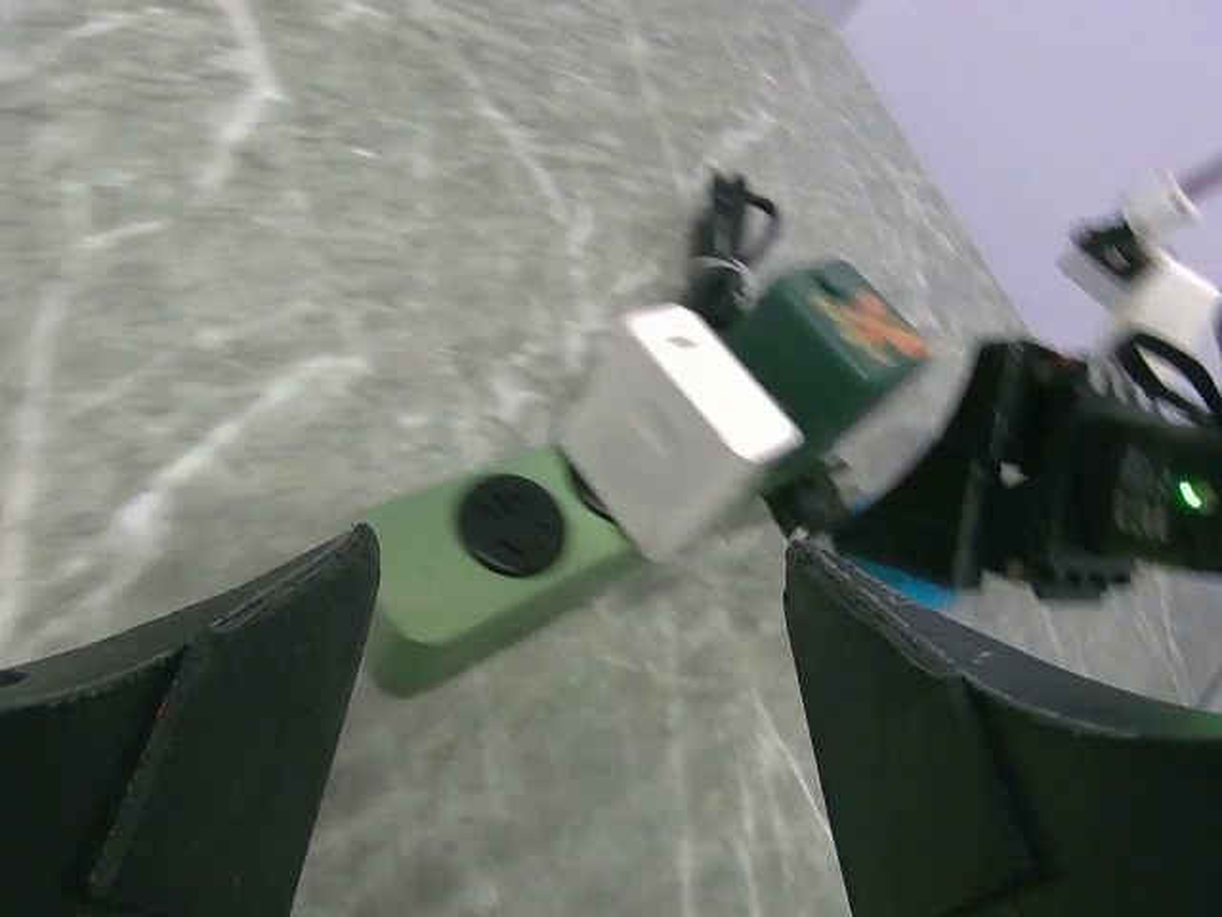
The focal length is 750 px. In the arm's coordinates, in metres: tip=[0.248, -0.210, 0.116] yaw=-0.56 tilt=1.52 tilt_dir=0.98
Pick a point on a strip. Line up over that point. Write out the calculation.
Strip: at (501, 566)
Going straight down, the gripper lands at: (430, 669)
Error right in the picture ≈ 0.012 m
Error up in the picture ≈ 0.029 m
Picture right, in the arm's axes = (cos(yaw), sin(yaw)) = (cos(-0.56), sin(-0.56)) = (0.847, -0.531)
Picture up, in the arm's axes = (-sin(yaw), cos(yaw)) = (0.531, 0.847)
Move = error right × picture right + error up × picture up = 0.012 × (0.847, -0.531) + 0.029 × (0.531, 0.847) = (0.026, 0.018) m
Goal = tip + move = (0.248, -0.210) + (0.026, 0.018) = (0.274, -0.192) m
Distance to move = √(0.026² + 0.018²) = 0.032 m
Lined up to begin with (within 0.02 m)? 0.032 ≥ 0.02, so no
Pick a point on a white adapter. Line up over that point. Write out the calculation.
White adapter: at (678, 425)
Going straight down, the gripper lands at: (430, 669)
Error right in the picture ≈ 0.040 m
Error up in the picture ≈ 0.059 m
Picture right, in the arm's axes = (cos(yaw), sin(yaw)) = (cos(-0.56), sin(-0.56)) = (0.847, -0.531)
Picture up, in the arm's axes = (-sin(yaw), cos(yaw)) = (0.531, 0.847)
Move = error right × picture right + error up × picture up = 0.040 × (0.847, -0.531) + 0.059 × (0.531, 0.847) = (0.065, 0.029) m
Goal = tip + move = (0.248, -0.210) + (0.065, 0.029) = (0.313, -0.181) m
Distance to move = √(0.065² + 0.029²) = 0.071 m
Lined up to begin with (within 0.02 m)? 0.071 ≥ 0.02, so no
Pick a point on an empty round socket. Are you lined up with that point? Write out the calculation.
Empty round socket: at (510, 524)
Going straight down, the gripper lands at: (430, 669)
Error right in the picture ≈ 0.014 m
Error up in the picture ≈ 0.044 m
Picture right, in the arm's axes = (cos(yaw), sin(yaw)) = (cos(-0.56), sin(-0.56)) = (0.847, -0.531)
Picture up, in the arm's axes = (-sin(yaw), cos(yaw)) = (0.531, 0.847)
Move = error right × picture right + error up × picture up = 0.014 × (0.847, -0.531) + 0.044 × (0.531, 0.847) = (0.035, 0.030) m
Goal = tip + move = (0.248, -0.210) + (0.035, 0.030) = (0.283, -0.180) m
Distance to move = √(0.035² + 0.030²) = 0.046 m
Lined up (within 0.02 m)? 0.046 ≥ 0.02, so no
